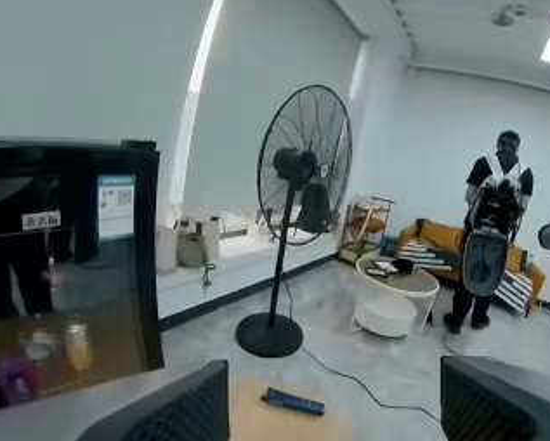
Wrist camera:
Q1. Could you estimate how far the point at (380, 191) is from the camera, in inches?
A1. Approximately 134.3 inches.

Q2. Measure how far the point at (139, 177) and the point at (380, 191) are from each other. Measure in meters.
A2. ~3.402 meters

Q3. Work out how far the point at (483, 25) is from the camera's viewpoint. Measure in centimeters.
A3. Approximately 177.6 centimeters.

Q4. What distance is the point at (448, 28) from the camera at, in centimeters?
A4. It's 212.0 centimeters away.

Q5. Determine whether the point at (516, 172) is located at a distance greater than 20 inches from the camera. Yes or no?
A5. yes

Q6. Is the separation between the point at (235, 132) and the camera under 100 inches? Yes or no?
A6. yes

